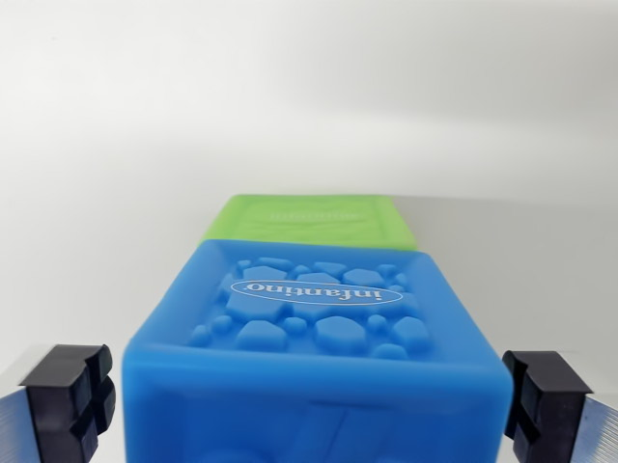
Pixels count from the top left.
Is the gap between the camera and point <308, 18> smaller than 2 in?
nope
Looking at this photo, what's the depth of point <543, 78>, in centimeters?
roughly 15.1 cm
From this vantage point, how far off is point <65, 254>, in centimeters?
roughly 16.7 cm
